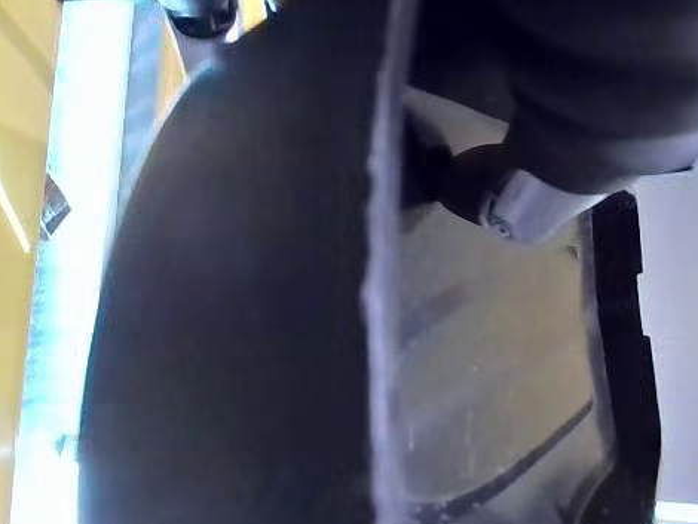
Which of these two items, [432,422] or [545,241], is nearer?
[432,422]

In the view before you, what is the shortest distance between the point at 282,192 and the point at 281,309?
16mm

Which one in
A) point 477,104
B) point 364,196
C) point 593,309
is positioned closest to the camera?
point 364,196

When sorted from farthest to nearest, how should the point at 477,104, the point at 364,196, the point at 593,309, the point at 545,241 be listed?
the point at 593,309 > the point at 545,241 > the point at 477,104 > the point at 364,196

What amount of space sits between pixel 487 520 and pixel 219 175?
0.461 feet

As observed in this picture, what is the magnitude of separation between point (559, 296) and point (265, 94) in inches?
6.49

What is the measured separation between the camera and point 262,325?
0.201 feet

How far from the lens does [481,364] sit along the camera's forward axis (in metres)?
0.150

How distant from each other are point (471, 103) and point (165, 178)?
70 millimetres

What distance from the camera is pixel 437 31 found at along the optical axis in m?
0.075

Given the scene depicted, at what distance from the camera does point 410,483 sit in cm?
12.3

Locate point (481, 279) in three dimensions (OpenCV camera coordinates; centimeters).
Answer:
(4.2, 0.6, 14.6)

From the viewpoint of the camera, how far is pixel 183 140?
6.8cm

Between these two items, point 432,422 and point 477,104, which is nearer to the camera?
point 477,104

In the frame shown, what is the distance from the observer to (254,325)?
6.1 cm

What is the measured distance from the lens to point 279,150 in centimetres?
6.3

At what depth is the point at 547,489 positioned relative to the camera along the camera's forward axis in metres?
0.171

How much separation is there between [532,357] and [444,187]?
0.298 ft

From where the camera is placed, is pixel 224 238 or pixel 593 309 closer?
pixel 224 238

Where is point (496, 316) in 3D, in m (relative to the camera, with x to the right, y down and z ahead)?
(0.049, 0.019, 0.155)

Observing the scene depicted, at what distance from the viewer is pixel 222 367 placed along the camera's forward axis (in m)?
0.062

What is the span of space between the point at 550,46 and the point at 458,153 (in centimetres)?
5.4

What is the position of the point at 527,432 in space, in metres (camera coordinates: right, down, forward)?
(0.064, 0.062, 0.168)
